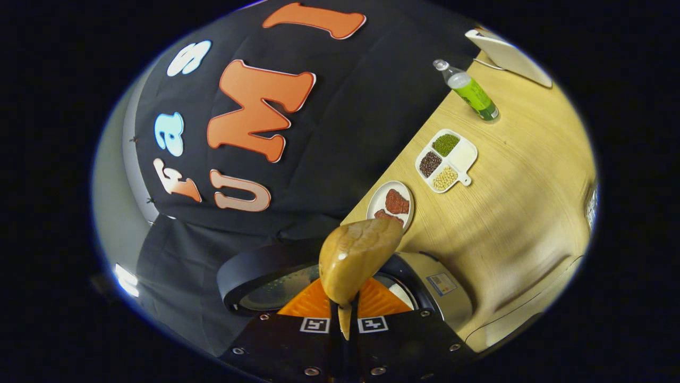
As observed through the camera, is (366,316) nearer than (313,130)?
Yes

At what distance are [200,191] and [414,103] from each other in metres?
0.932

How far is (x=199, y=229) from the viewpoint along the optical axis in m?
0.601

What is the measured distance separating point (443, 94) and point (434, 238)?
0.505 m

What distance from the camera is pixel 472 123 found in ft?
0.951

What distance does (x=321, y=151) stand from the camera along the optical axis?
55.3 centimetres

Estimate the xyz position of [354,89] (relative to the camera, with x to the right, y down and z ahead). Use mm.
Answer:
(37, -340, 393)

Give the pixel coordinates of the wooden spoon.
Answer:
(357, 255)

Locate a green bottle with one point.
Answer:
[470,90]

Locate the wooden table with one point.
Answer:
(510,213)

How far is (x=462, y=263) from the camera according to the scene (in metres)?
0.249

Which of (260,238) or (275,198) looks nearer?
(275,198)

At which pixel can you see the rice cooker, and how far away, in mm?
(425,287), 154 mm

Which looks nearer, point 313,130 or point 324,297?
point 324,297

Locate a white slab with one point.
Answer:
[510,51]

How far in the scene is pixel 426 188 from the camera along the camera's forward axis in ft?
1.358

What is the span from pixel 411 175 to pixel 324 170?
307 millimetres

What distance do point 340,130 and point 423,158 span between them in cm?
26.9

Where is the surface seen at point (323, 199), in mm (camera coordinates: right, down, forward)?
(-77, 19, 735)

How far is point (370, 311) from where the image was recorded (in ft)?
0.256

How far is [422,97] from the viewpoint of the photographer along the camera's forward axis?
1.325 feet

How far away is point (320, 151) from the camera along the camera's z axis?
553mm
